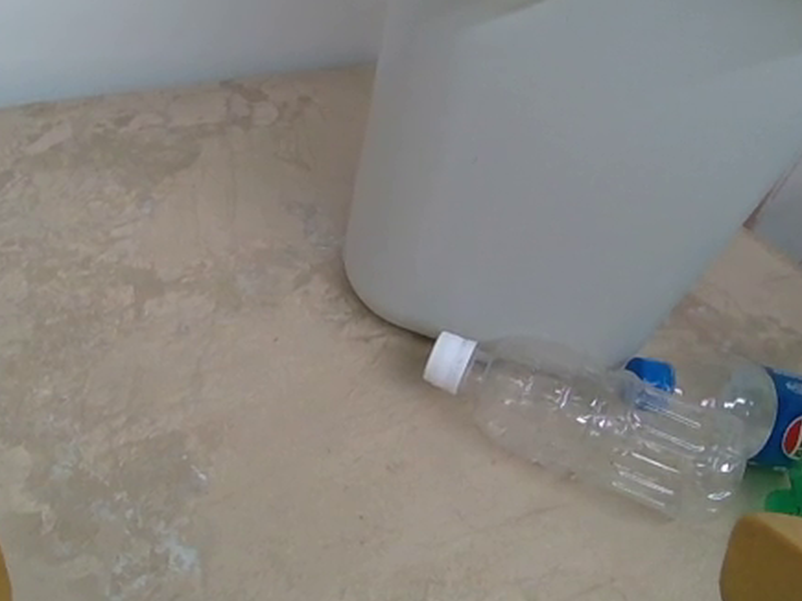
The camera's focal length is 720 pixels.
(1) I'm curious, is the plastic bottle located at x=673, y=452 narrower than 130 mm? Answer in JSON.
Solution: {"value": true}
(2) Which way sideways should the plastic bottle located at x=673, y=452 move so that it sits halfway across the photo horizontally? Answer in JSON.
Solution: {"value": "left"}
